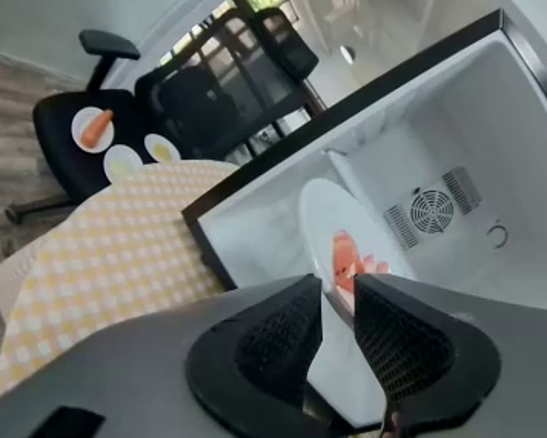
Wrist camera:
Need the camera-distance difference: the point at (139,82) minus the point at (369,126). I need it in inches.
22.3 inches

Need the camera-distance difference: the point at (180,219) minus the point at (169,268). I need it in inches.
2.1 inches

Judging from the image, how far is the point at (369,126) from the point at (169,268), in inches?
11.9 inches

what is distance of the point at (515,274) to the camera
I need it in inches.
10.9 inches

I'd like the distance from the camera to the point at (240,226). I need it in inches.
13.3 inches

